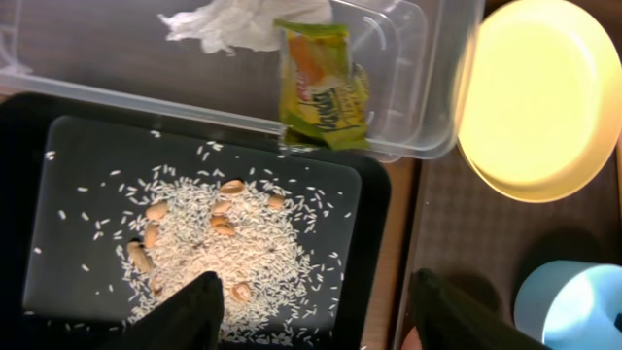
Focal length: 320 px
[request] Along the line the hand is pointing, how far ahead of the fingertips does the white paper at (229, 23) lie? [mm] Digits only.
[reply] 164
[request] In 3D, how far are the fingertips from the shallow black rectangular plastic tray at (31, 112)? [mm] Digits only.
[reply] 235
[request] Whether the white paper at (229, 23) is to the gripper's right.
[reply] no
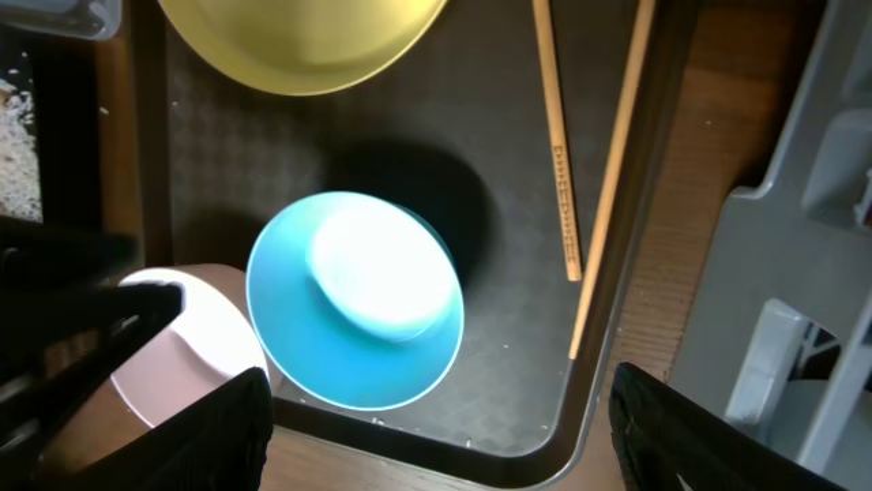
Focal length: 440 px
[request] Along the line the hand is pointing, how far ahead of the fingertips does the blue bowl at (368, 374) lie? [mm] Digits only.
[reply] 128
[request] In 3D, how far are the fingertips from the round yellow plate at (292, 47)? [mm] Digits only.
[reply] 224
[request] Whether the blue bowl at (368, 374) is to the gripper's right.
[reply] no
